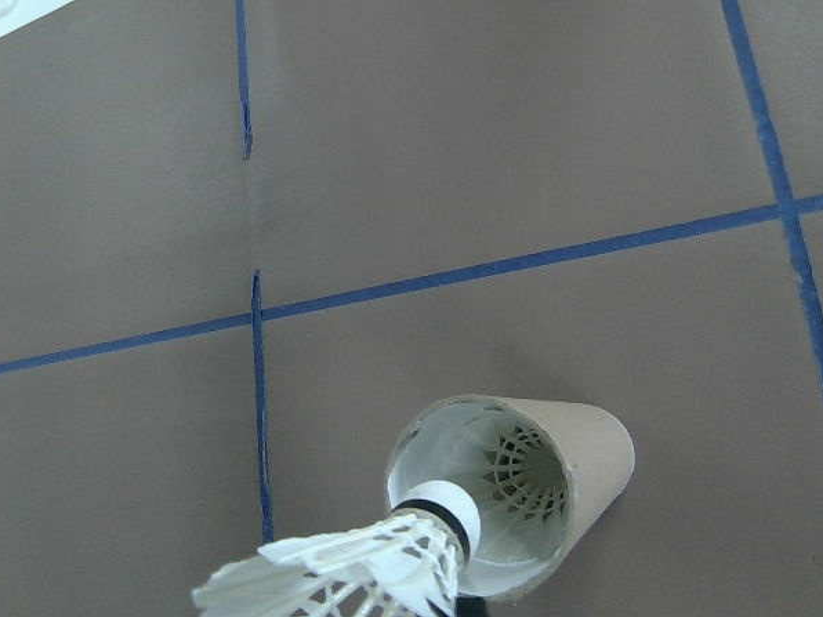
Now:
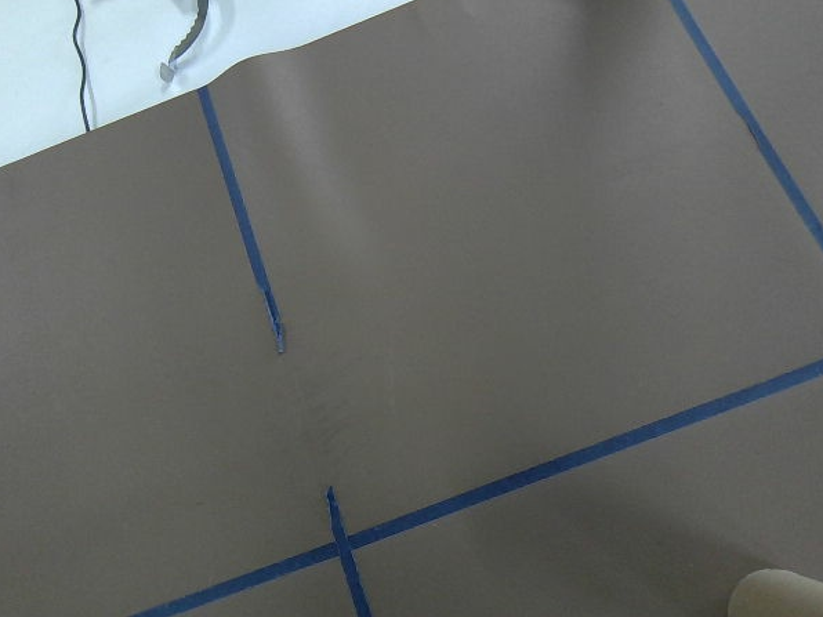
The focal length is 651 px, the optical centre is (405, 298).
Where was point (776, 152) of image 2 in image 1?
out of view
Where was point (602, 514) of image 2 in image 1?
[455, 328]
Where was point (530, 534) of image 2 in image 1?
[393, 334]
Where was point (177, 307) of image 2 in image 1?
[183, 112]
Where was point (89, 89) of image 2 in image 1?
out of view
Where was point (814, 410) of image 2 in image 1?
[678, 266]
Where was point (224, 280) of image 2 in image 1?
[219, 93]
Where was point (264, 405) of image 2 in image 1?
[226, 198]
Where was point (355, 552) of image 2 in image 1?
[264, 323]
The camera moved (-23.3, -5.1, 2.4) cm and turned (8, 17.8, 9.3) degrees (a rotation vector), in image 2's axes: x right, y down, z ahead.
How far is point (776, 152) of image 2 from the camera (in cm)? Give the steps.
Same point in image 1: out of view, so can't triangulate
Depth by eye ≈ 48.0 cm
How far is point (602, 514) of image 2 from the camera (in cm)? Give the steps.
Same point in image 1: (455, 328)
Lens distortion: small
Corrected for the turn = (455, 328) rotated by (-8, -17.8, -9.3) degrees = (262, 431)
Shift in x = 262 − 602 = -340 px
Pixels from centre = 262 − 405 = -143 px
Depth = (focal length × move right − pixels from centre × move ahead) ÷ shift = (651 × (-23.3) − (-143) × 2.4) ÷ (-340) = (-15168.3 − (-343.2)) ÷ (-340) = -14825.1 ÷ (-340) = 43.6 cm
